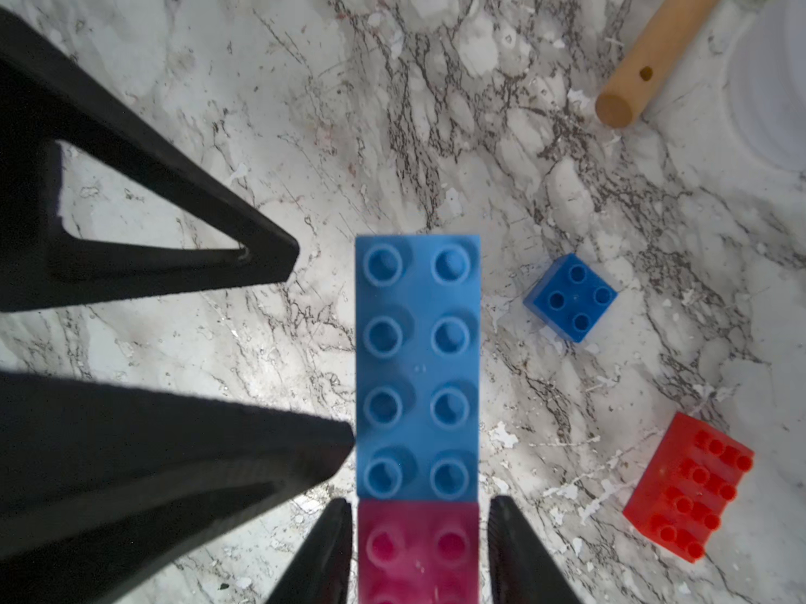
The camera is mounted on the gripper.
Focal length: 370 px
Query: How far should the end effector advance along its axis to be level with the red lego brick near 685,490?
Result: Approx. 0.069 meters.
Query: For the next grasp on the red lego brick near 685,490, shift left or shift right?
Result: My answer: right.
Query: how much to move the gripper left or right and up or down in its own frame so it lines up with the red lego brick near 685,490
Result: You'd move 0.140 meters to the right and 0.072 meters down.
